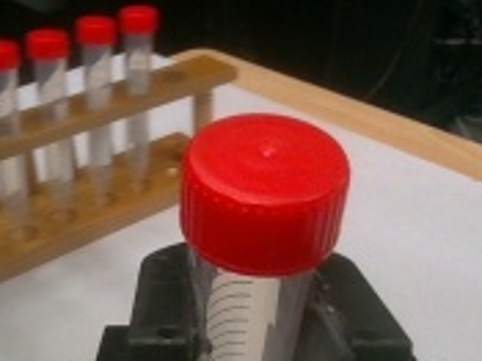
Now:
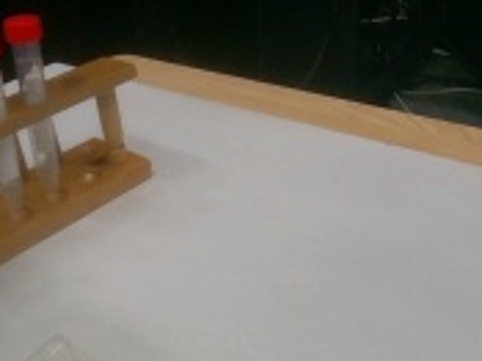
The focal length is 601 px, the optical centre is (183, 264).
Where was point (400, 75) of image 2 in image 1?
[466, 101]
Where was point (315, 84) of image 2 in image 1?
[379, 98]
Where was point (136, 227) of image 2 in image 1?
hidden
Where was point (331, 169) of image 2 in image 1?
[416, 197]
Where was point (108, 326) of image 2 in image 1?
hidden
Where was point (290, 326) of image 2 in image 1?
hidden
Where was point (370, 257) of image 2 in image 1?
[452, 294]
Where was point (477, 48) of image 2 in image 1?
out of view
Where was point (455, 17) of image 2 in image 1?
out of view
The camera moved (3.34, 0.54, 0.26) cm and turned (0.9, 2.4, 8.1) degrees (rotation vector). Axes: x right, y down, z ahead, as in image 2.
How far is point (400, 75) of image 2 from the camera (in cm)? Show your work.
In image 1: (466, 101)
Lens distortion: small
With the camera's turn undone = (466, 101) rotated by (-0.9, -2.4, -8.1) degrees = (410, 78)
Parallax in x = 410 - 400 = 10 px
Pixels from centre = 410 - 183 = 227 px
Depth = (focal length * move right - pixels from centre * move ahead) / parallax = (601 * 3.34 - 227 * 0.26) / 10 = (2007.34 - 59.02) / 10 = 1948.32 / 10 = 194.8 cm
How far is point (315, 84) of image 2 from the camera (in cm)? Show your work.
In image 1: (379, 98)
Lens distortion: small
With the camera's turn undone = (379, 98) rotated by (-0.9, -2.4, -8.1) degrees = (327, 86)
Parallax in x = 327 - 315 = 12 px
Pixels from centre = 327 - 183 = 144 px
Depth = (focal length * move right - pixels from centre * move ahead) / parallax = (601 * 3.34 - 144 * 0.26) / 12 = (2007.34 - 37.44) / 12 = 1969.9 / 12 = 164.2 cm
